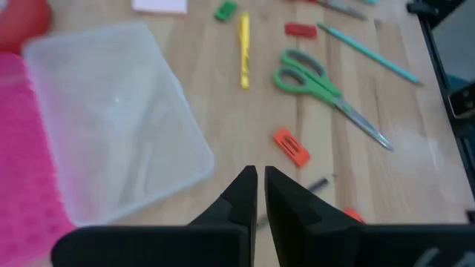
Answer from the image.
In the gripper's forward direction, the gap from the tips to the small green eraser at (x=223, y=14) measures 30.4 centimeters.
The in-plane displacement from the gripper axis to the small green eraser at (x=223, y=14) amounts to 3.5 centimeters to the left and 10.4 centimeters up.
